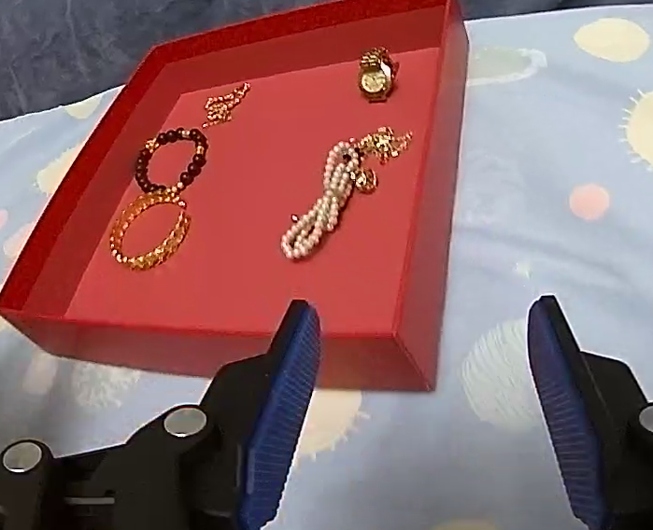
Q1. Would you say the spot at pixel (116, 404) sits under 0.13 metres away from the camera?
A1. No.

Q2. Would you say the spot at pixel (190, 172) sits under 0.26 metres away from the camera?
A2. No.

Q3. Would you say the spot at pixel (99, 78) sits under 0.78 metres away from the camera?
A3. No.

Q4. Would you say the spot at pixel (527, 240) sits under 0.1 metres away from the camera?
A4. No.

Q5. Would you say the spot at pixel (615, 3) sits under 1 metre away from the camera?
A5. Yes.

Q6. Would you say the spot at pixel (120, 419) sits under 0.15 metres away from the camera?
A6. No.

Q7. How far off is the spot at pixel (615, 3) from the spot at pixel (99, 78)? (in m)
A7. 0.916 metres.

